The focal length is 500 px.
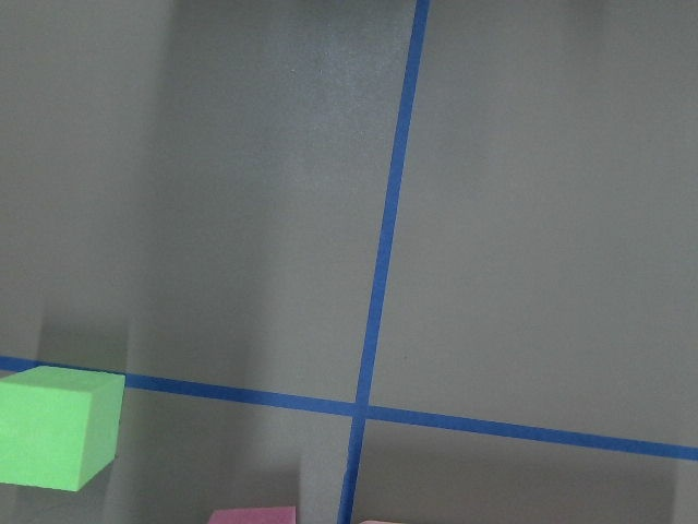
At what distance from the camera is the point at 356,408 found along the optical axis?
0.37 metres

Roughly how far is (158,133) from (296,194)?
11.0 cm

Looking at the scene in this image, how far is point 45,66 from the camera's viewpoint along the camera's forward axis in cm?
36.6

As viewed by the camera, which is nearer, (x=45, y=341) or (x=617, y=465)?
(x=45, y=341)

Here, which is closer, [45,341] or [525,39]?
[45,341]

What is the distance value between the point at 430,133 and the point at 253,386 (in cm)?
23.1

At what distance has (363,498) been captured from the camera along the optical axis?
0.37 m

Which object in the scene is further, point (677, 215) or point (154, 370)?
point (677, 215)

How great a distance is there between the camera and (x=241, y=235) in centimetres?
37.2

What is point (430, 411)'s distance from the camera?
0.38 metres

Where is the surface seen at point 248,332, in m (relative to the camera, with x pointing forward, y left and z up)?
(0.370, 0.074, -0.053)

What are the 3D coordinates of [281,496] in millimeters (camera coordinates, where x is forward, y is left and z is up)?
(369, 49, -173)

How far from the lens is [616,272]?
1.273 feet

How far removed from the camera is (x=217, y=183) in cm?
37.1

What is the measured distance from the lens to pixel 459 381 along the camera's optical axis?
0.38 meters

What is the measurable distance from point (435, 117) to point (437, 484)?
0.28m

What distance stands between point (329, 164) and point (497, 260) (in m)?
0.15

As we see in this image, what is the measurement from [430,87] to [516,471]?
29.8 cm

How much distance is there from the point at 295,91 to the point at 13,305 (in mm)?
257

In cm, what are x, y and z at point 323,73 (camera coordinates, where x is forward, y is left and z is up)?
(37.8, 1.9, 14.0)

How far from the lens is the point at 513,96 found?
386mm
